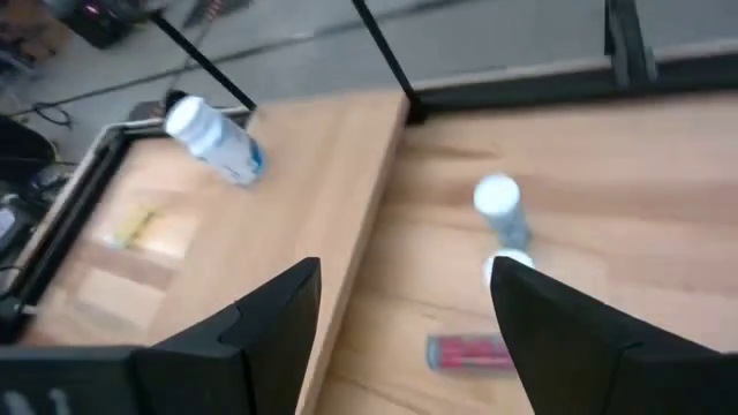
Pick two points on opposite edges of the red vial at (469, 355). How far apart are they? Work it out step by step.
Actual span ≈ 2.1 cm
Edges: (469, 334), (469, 370)
Span in pixels = 370 - 334 = 36 px
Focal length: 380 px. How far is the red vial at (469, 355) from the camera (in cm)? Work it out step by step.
Distance = focal length × actual span / span in pixels = 380 × 2.1 / 36 = 22.2 cm
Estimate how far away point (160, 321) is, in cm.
34.2
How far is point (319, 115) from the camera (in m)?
0.366
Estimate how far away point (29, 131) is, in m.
2.911
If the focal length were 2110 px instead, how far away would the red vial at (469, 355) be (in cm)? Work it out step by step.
Distance = focal length × actual span / span in pixels = 2110 × 2.1 / 36 = 123.1 cm
